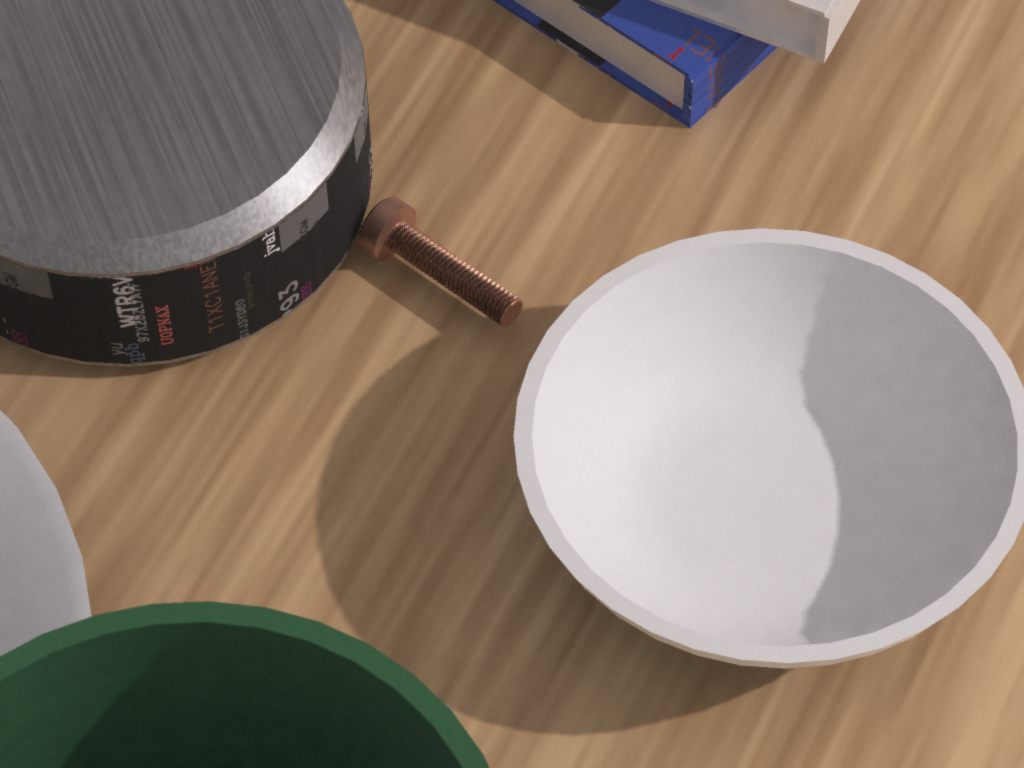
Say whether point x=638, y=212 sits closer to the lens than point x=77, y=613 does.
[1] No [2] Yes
1
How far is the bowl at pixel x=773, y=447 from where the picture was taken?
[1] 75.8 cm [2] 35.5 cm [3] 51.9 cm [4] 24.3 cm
3
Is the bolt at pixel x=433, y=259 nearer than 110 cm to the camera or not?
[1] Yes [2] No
1
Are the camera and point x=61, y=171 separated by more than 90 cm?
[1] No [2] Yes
1
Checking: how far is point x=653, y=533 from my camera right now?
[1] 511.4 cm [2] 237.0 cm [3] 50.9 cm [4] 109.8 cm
3
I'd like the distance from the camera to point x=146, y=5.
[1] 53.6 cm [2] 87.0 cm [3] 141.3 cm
1
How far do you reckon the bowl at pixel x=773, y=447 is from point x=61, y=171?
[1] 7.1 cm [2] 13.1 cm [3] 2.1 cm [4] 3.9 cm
2
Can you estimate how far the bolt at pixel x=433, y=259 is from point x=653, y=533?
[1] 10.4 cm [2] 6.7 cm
2
